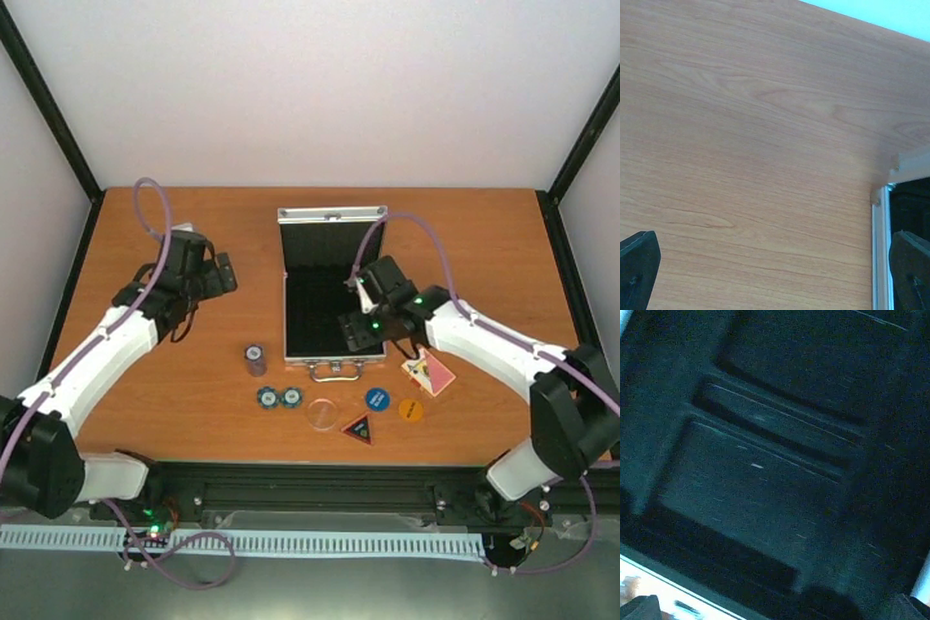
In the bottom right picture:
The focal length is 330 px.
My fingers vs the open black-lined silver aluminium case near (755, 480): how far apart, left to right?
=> Left by 1.2 cm
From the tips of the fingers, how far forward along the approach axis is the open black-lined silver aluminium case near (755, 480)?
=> Roughly 10.6 cm
